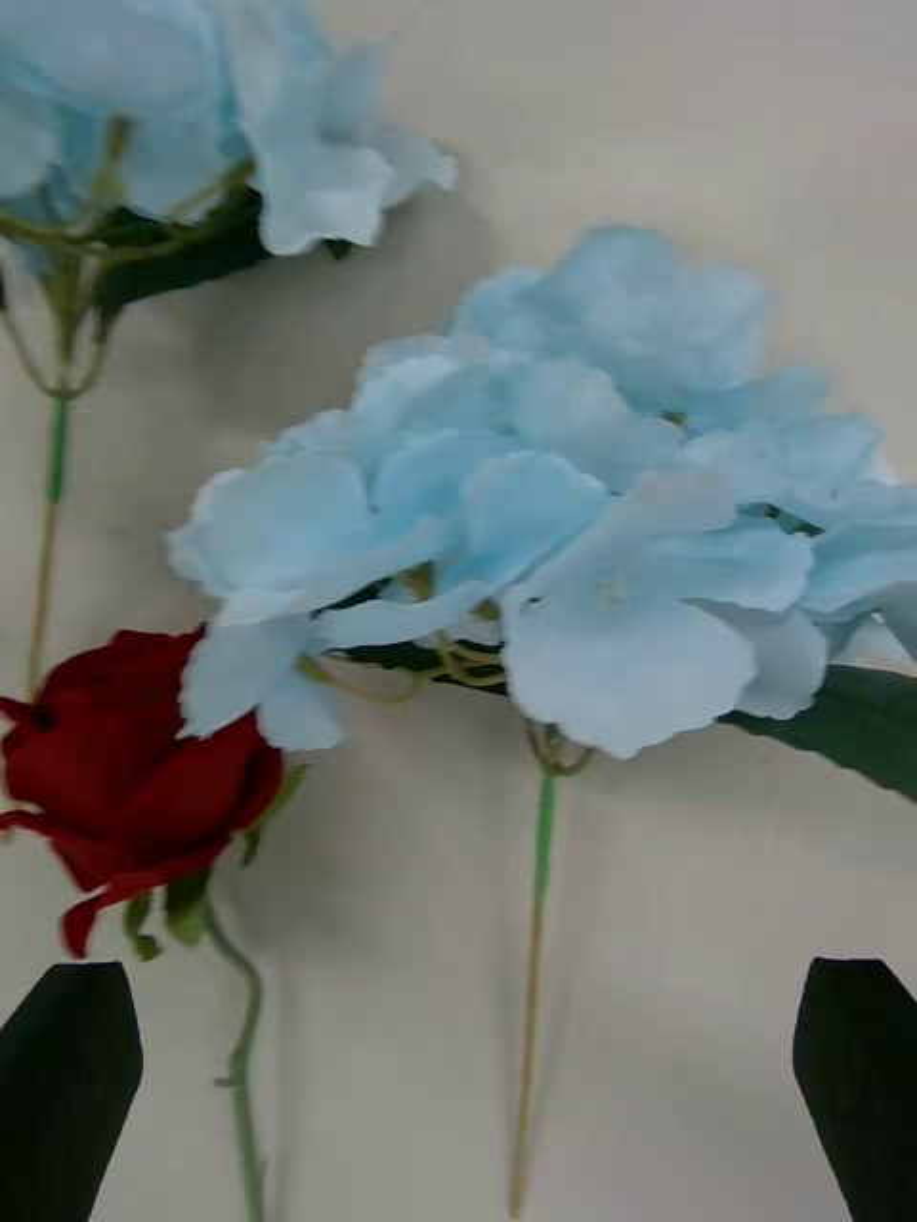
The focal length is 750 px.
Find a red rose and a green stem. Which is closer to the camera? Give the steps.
Red rose: at (104, 757), depth: about 18.0 cm
Green stem: at (253, 1177), depth: about 27.0 cm
Compare the depths: 18.0 < 27.0
Answer: red rose
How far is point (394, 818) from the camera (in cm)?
23.6
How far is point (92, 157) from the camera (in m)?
0.149
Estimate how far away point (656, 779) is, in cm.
21.5
